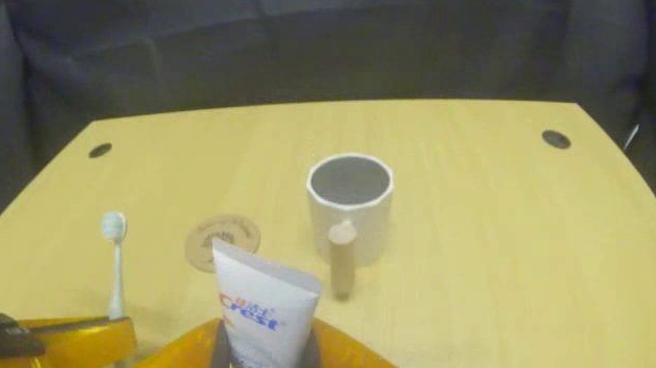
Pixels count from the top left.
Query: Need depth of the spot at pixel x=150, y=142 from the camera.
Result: 55.9 cm.
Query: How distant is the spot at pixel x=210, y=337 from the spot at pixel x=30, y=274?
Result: 40.5 cm.
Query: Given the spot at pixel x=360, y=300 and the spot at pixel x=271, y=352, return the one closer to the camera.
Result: The spot at pixel x=271, y=352.
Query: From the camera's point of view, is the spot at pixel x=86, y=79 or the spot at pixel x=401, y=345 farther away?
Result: The spot at pixel x=86, y=79.
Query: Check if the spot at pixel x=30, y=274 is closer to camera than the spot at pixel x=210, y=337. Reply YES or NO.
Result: NO.
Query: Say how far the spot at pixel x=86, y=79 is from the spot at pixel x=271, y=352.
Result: 93.2 cm.
